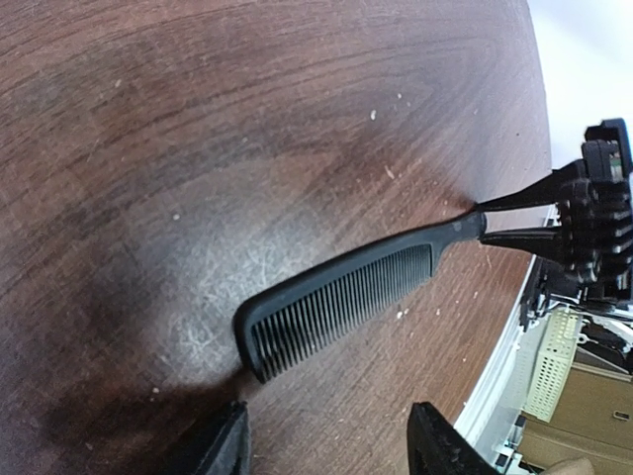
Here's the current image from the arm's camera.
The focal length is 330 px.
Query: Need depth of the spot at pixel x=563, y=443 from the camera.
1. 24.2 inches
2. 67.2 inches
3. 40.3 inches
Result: 2
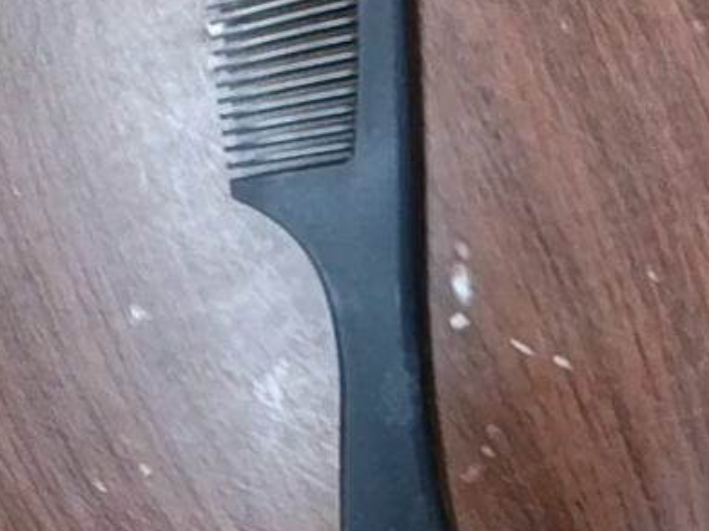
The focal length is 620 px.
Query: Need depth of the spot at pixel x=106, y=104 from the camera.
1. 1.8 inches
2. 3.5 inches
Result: 2
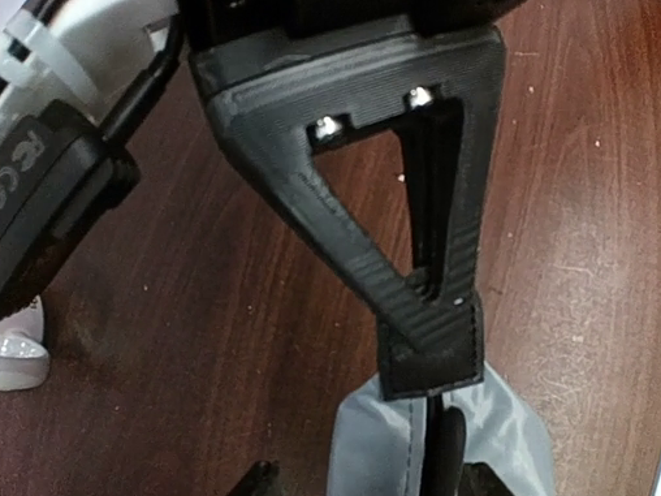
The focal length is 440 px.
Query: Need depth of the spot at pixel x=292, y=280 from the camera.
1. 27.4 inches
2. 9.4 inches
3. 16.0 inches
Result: 2
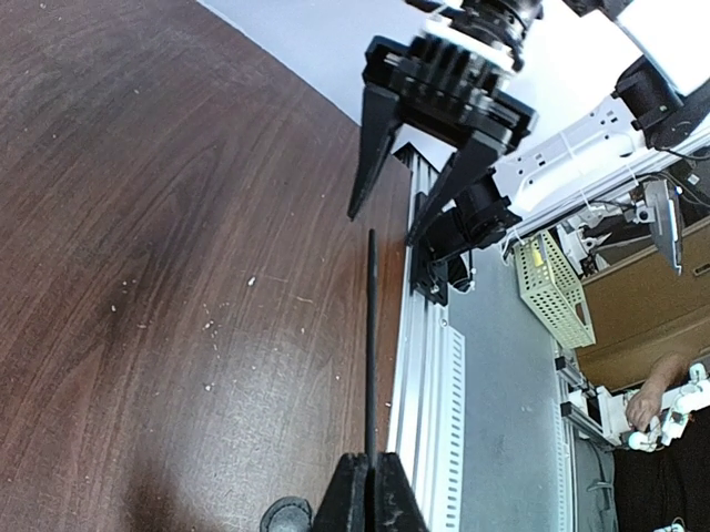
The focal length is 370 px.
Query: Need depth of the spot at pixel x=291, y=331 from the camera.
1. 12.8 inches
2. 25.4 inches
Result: 1
